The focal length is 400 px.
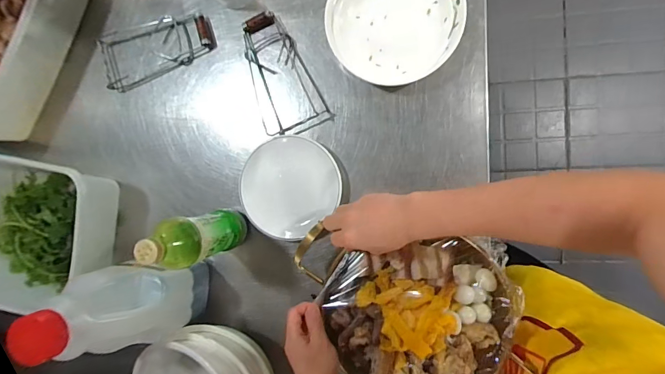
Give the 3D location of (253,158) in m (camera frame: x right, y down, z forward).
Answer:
(-0.124, -0.046, 0.631)

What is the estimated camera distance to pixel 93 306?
506 millimetres

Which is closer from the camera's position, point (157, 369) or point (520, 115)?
point (157, 369)

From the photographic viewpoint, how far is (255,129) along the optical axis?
0.625 metres

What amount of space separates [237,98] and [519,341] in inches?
22.45

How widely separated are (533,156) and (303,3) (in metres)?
0.985

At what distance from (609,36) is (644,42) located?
10.2cm

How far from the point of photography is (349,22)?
597 mm

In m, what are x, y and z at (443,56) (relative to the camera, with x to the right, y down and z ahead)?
(0.162, -0.192, 0.575)

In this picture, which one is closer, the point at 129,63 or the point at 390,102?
the point at 390,102

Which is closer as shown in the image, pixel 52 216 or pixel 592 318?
pixel 592 318

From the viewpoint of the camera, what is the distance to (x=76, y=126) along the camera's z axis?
2.291 ft

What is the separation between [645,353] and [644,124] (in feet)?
3.561

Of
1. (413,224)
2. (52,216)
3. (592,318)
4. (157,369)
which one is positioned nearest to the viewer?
(413,224)

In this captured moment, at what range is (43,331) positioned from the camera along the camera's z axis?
1.440ft

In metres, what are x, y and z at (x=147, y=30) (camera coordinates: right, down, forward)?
(-0.317, -0.269, 0.690)

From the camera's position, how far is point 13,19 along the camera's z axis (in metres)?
0.628

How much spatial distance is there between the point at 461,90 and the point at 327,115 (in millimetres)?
206

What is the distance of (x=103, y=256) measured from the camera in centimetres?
66.6

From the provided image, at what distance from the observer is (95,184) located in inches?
24.95

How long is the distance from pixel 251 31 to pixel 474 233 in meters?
0.462

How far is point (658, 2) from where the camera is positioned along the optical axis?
1.217 meters

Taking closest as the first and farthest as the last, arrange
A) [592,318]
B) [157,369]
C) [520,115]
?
[592,318] → [157,369] → [520,115]
